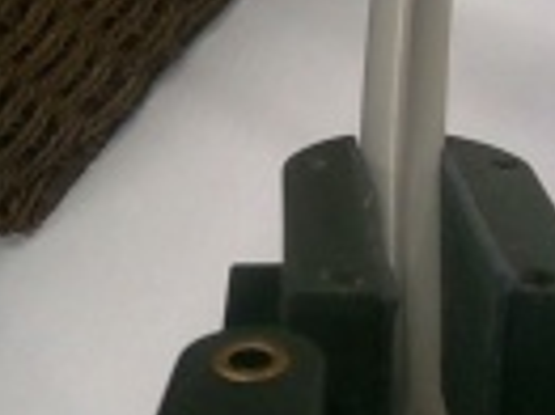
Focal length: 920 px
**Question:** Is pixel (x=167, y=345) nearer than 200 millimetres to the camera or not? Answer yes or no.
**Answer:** no

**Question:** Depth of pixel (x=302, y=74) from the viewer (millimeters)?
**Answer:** 300 millimetres

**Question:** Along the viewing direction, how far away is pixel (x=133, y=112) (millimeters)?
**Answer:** 338 millimetres

